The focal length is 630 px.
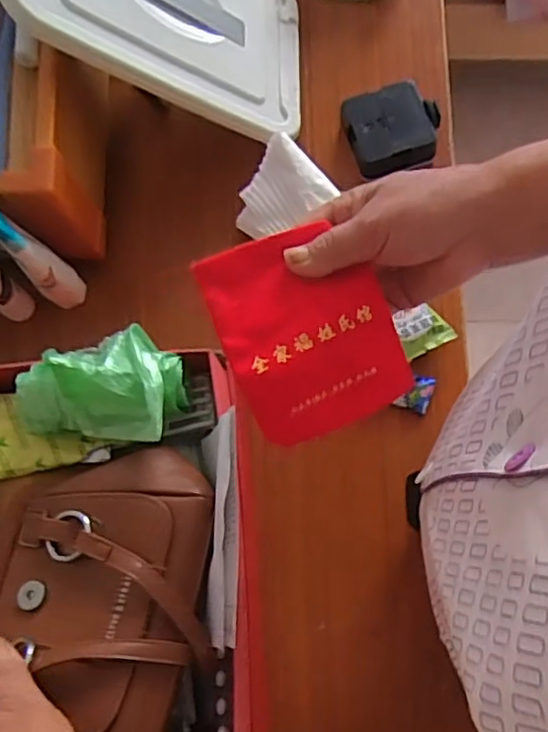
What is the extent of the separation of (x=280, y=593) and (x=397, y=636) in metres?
0.10

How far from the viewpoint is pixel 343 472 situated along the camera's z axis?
0.53 meters

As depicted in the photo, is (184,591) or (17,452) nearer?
(184,591)

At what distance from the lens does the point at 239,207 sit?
603 millimetres

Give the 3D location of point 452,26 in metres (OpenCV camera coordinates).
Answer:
(0.335, -0.590, 1.214)

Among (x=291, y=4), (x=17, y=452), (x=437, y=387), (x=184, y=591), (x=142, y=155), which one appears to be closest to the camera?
(x=184, y=591)

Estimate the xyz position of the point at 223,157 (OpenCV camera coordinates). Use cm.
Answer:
(-3.8, -17.6, 61.2)

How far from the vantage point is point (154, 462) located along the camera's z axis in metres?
0.44

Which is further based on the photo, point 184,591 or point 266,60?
point 266,60

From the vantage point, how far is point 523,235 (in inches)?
14.35

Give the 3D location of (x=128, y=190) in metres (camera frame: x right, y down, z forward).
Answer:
(-0.120, -0.143, 0.605)

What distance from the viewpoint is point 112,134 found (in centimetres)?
58.4

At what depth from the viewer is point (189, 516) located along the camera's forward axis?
0.41m

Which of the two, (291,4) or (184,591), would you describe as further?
(291,4)

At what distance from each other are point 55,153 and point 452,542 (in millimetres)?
415

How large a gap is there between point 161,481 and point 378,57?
0.49 metres

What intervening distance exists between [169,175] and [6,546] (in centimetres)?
34.7

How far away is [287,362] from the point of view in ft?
1.22

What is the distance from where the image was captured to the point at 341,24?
0.68m

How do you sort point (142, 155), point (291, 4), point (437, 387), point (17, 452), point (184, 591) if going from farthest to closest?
point (291, 4), point (142, 155), point (437, 387), point (17, 452), point (184, 591)

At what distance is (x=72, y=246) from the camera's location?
589 mm

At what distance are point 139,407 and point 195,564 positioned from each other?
0.11 meters
